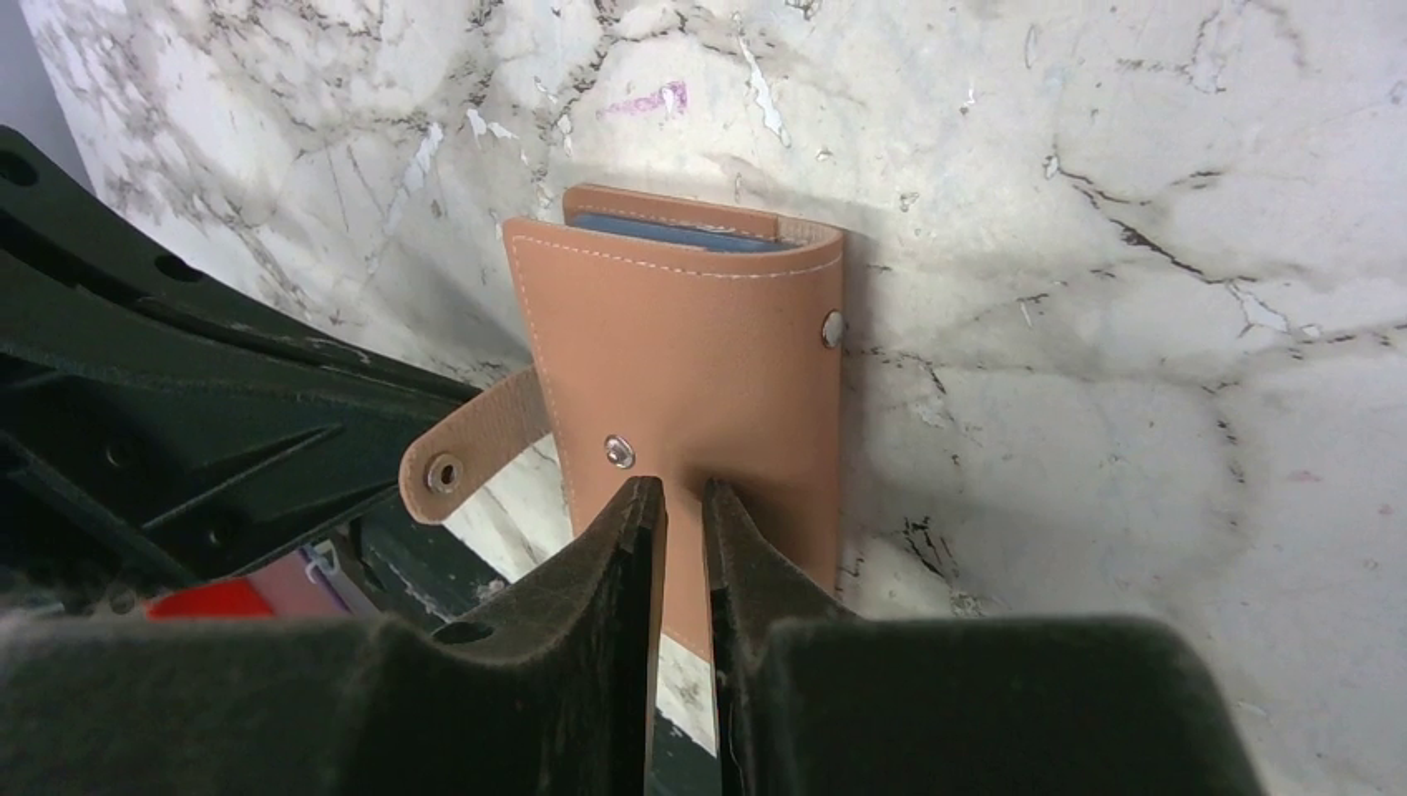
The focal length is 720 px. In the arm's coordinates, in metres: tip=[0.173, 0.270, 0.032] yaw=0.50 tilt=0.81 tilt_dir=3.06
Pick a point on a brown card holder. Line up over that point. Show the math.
Brown card holder: pixel (686, 352)
Where the gripper would land: (746, 453)
Error right in the image ~ 0.002 m
Error up in the image ~ 0.032 m
Image right, in the arm's axes = (cos(yaw), sin(yaw)) = (cos(0.50), sin(0.50)) = (0.878, 0.479)
Image up, in the arm's axes = (-sin(yaw), cos(yaw)) = (-0.479, 0.878)
Move = error right * image right + error up * image up = 0.002 * (0.878, 0.479) + 0.032 * (-0.479, 0.878) = (-0.014, 0.029) m
Goal = tip + move = (0.173, 0.270) + (-0.014, 0.029) = (0.159, 0.299) m
Distance to move = sqrt((-0.014)**2 + 0.029**2) = 0.032 m
Lined up to begin with (within 0.02 m)? 0.032 >= 0.02, so no
